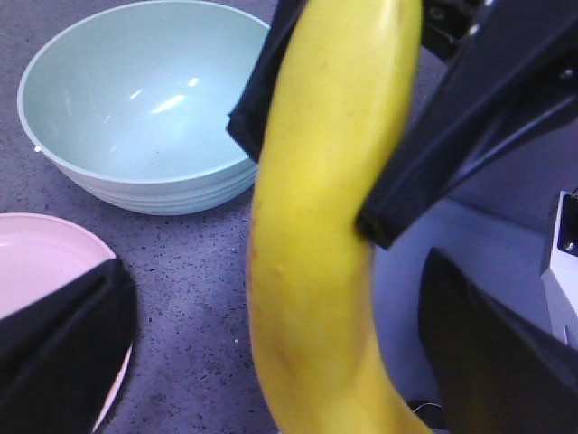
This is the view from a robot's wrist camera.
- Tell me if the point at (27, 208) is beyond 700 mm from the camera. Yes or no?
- No.
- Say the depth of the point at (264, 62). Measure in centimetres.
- 12.2 cm.
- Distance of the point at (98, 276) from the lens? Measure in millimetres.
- 98 mm.
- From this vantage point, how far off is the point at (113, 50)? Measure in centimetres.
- 38.0 cm.
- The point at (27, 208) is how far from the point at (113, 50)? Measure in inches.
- 5.9 in.
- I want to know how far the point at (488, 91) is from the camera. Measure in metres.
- 0.094 m.
